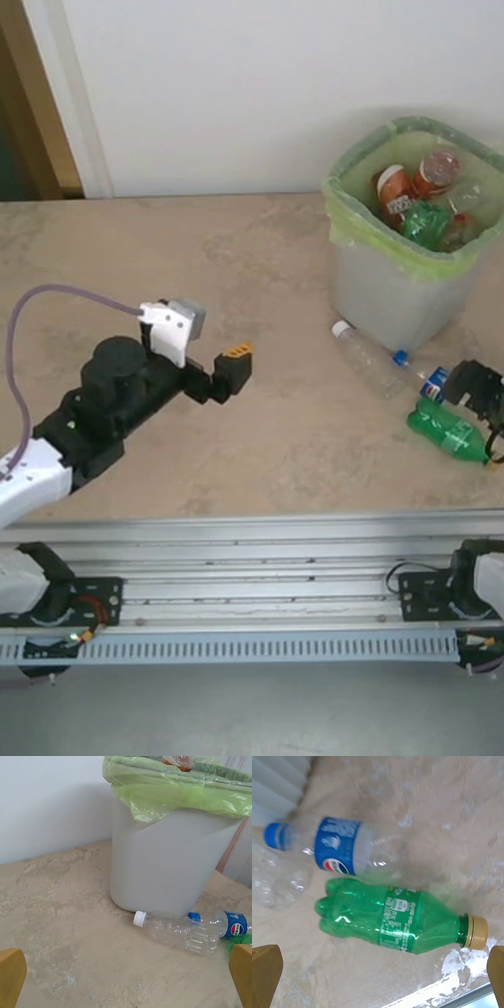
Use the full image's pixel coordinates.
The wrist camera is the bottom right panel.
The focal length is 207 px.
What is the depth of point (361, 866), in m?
0.200
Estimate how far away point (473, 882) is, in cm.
22.0
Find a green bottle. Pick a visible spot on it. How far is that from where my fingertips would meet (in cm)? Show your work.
Where the fingertips would meet: at (384, 955), depth ≈ 9.4 cm
Green bottle: at (389, 921), depth ≈ 17.8 cm
Forward = object depth - fingertip depth = 17.8 - 9.4 = 8.4 cm
Right of the fingertips ≈ 0.5 cm
Down from the fingertips ≈ 0.1 cm
Distance = √(forward² + right² + down²) = √(8.4² + 0.5² + 0.1²) = 8.4 cm
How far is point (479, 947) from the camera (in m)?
0.182
